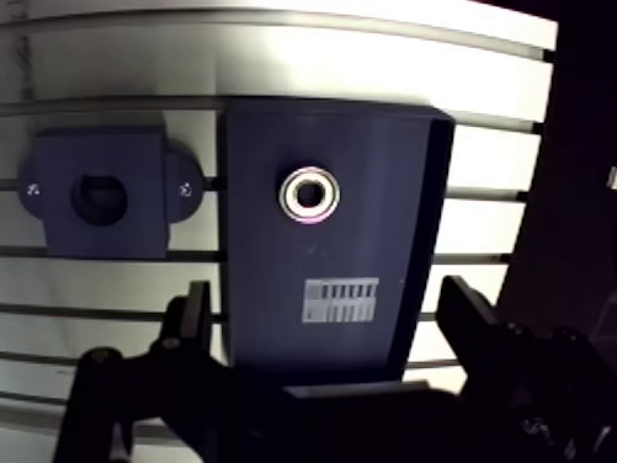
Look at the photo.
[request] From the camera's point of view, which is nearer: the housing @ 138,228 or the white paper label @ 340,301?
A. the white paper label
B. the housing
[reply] B. the housing
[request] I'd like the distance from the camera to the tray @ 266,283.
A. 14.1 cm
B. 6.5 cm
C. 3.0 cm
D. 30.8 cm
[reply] D. 30.8 cm
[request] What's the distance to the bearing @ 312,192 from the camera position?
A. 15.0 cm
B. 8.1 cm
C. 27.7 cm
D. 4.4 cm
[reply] C. 27.7 cm
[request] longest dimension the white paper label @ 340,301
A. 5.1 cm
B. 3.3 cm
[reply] A. 5.1 cm
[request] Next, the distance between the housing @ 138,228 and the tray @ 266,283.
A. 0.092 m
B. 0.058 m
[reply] A. 0.092 m
